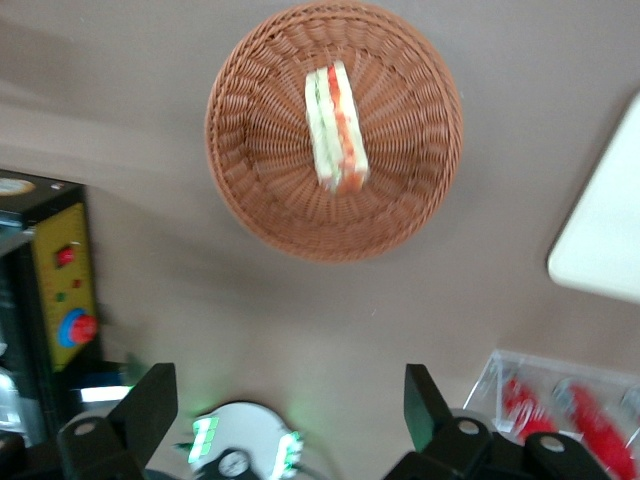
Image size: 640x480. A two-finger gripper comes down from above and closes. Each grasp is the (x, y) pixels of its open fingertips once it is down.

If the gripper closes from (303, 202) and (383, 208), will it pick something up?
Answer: No

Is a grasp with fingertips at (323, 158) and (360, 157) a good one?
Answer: No

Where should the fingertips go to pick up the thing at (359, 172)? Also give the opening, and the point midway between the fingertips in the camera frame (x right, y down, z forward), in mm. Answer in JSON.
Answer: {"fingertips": [[299, 159], [384, 156]], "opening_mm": 86, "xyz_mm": [20, -89, 397]}

